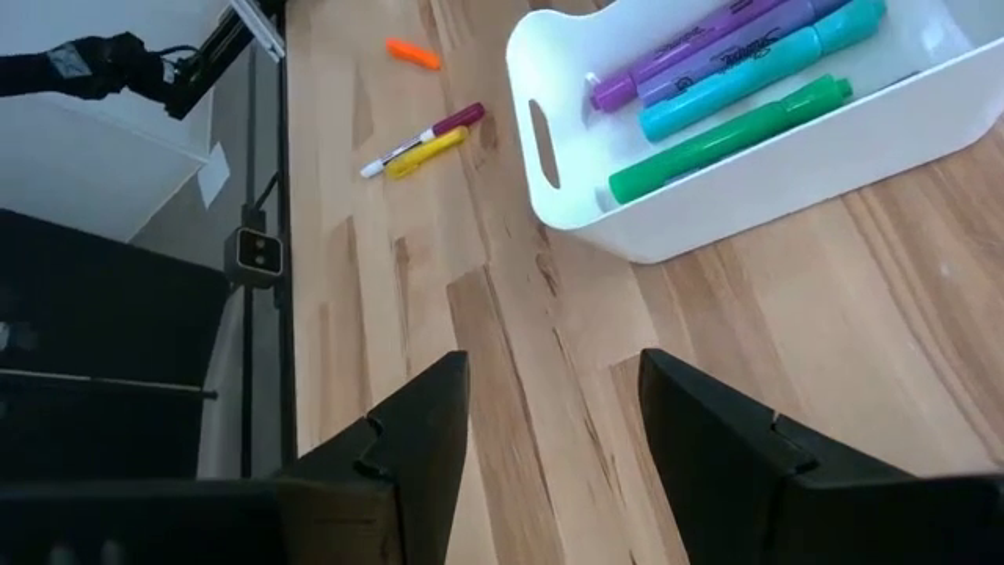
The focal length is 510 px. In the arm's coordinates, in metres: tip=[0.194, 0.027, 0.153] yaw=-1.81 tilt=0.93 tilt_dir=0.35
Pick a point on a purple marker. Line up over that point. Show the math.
Purple marker: pixel (670, 87)
Spot straight below the gripper: (752, 426)
Gap right in the picture ≈ -0.007 m
Gap up in the picture ≈ 0.181 m
Picture right, in the arm's axes = (cos(yaw), sin(yaw)) = (cos(-1.81), sin(-1.81)) = (-0.237, -0.972)
Picture up, in the arm's axes = (-sin(yaw), cos(yaw)) = (0.972, -0.237)
Move = gap right × picture right + gap up × picture up = -0.007 × (-0.237, -0.972) + 0.181 × (0.972, -0.237) = (0.178, -0.036) m
Goal = tip + move = (0.194, 0.027) + (0.178, -0.036) = (0.372, -0.009) m
Length of the move = √(0.178² + (-0.036)²) = 0.182 m
Lined up before the move (within 0.02 m)? 0.182 ≥ 0.02, so no
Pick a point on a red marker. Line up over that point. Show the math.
Red marker: pixel (472, 112)
Spot straight below the gripper: (752, 426)
Gap right in the picture ≈ -0.159 m
Gap up in the picture ≈ 0.242 m
Picture right, in the arm's axes = (cos(yaw), sin(yaw)) = (cos(-1.81), sin(-1.81)) = (-0.237, -0.972)
Picture up, in the arm's axes = (-sin(yaw), cos(yaw)) = (0.972, -0.237)
Move = gap right × picture right + gap up × picture up = -0.159 × (-0.237, -0.972) + 0.242 × (0.972, -0.237) = (0.273, 0.097) m
Goal = tip + move = (0.194, 0.027) + (0.273, 0.097) = (0.467, 0.124) m
Length of the move = √(0.273² + 0.097²) = 0.290 m
Lined up before the move (within 0.02 m)? 0.290 ≥ 0.02, so no
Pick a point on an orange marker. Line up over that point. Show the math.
Orange marker: pixel (402, 49)
Spot straight below the gripper: (752, 426)
Gap right in the picture ≈ -0.240 m
Gap up in the picture ≈ 0.348 m
Picture right, in the arm's axes = (cos(yaw), sin(yaw)) = (cos(-1.81), sin(-1.81)) = (-0.237, -0.972)
Picture up, in the arm's axes = (-sin(yaw), cos(yaw)) = (0.972, -0.237)
Move = gap right × picture right + gap up × picture up = -0.240 × (-0.237, -0.972) + 0.348 × (0.972, -0.237) = (0.395, 0.151) m
Goal = tip + move = (0.194, 0.027) + (0.395, 0.151) = (0.589, 0.178) m
Length of the move = √(0.395² + 0.151²) = 0.423 m
Lined up before the move (within 0.02 m)? 0.423 ≥ 0.02, so no
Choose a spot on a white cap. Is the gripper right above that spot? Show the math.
White cap: pixel (374, 167)
Spot straight below the gripper: (752, 426)
Gap right in the picture ≈ -0.269 m
Gap up in the picture ≈ 0.235 m
Picture right, in the arm's axes = (cos(yaw), sin(yaw)) = (cos(-1.81), sin(-1.81)) = (-0.237, -0.972)
Picture up, in the arm's axes = (-sin(yaw), cos(yaw)) = (0.972, -0.237)
Move = gap right × picture right + gap up × picture up = -0.269 × (-0.237, -0.972) + 0.235 × (0.972, -0.237) = (0.292, 0.206) m
Goal = tip + move = (0.194, 0.027) + (0.292, 0.206) = (0.486, 0.233) m
Length of the move = √(0.292² + 0.206²) = 0.357 m
Lined up (within 0.02 m)? 0.357 ≥ 0.02, so no
